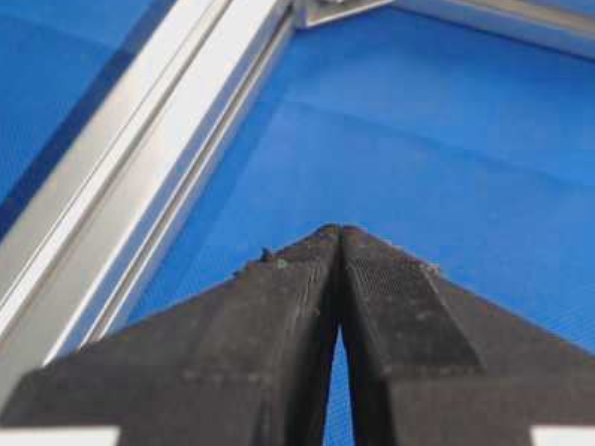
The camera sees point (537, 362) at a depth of 7.9 centimeters.
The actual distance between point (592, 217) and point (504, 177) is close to 2.8 centimeters.
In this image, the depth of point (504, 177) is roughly 28.5 centimeters.
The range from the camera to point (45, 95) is 29.4 centimeters.
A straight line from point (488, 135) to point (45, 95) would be 13.7 centimeters long.
